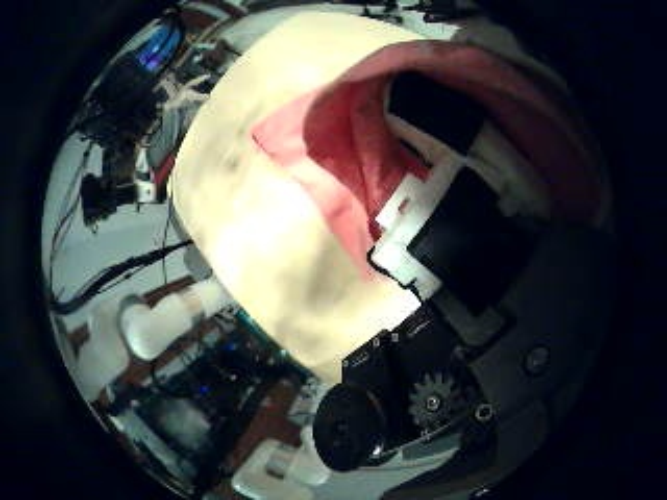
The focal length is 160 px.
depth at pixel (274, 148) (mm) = 222
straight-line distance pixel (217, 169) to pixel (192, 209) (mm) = 150
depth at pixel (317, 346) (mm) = 300
